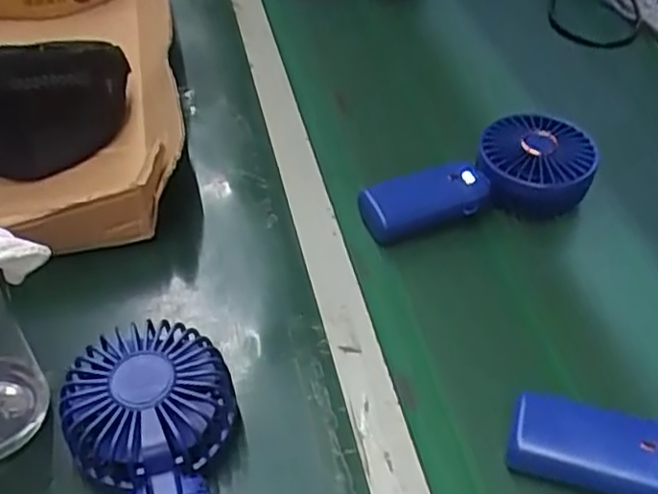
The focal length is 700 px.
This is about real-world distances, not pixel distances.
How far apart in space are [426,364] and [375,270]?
101 mm

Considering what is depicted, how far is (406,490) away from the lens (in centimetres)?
36.6

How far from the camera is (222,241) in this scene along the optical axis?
49.3 centimetres

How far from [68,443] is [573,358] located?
40.0cm

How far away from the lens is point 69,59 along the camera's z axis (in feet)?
1.577

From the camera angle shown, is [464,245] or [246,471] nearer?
[246,471]

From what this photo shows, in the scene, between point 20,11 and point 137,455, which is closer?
point 137,455

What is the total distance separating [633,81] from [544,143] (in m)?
0.271

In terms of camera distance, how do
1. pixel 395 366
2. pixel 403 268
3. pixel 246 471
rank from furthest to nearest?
pixel 395 366 → pixel 403 268 → pixel 246 471

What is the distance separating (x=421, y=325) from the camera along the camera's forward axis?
537mm

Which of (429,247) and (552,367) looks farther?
(552,367)

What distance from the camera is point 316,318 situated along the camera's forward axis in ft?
1.466

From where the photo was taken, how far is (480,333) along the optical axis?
21.81 inches

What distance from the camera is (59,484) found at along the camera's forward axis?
343 millimetres

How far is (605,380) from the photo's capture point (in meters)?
0.577

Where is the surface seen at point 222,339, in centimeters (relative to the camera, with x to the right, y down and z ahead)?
(-6.5, 5.6, 42.3)

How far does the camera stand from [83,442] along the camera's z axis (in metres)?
0.337

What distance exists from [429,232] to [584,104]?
1.139 feet

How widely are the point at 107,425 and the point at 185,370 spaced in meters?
0.046

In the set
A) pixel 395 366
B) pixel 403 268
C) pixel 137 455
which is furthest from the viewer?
pixel 395 366

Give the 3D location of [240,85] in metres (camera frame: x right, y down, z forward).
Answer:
(-0.096, -0.175, 0.754)

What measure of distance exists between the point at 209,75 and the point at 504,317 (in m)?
0.384

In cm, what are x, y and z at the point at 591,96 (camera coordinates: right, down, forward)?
(28.4, -16.3, 75.4)
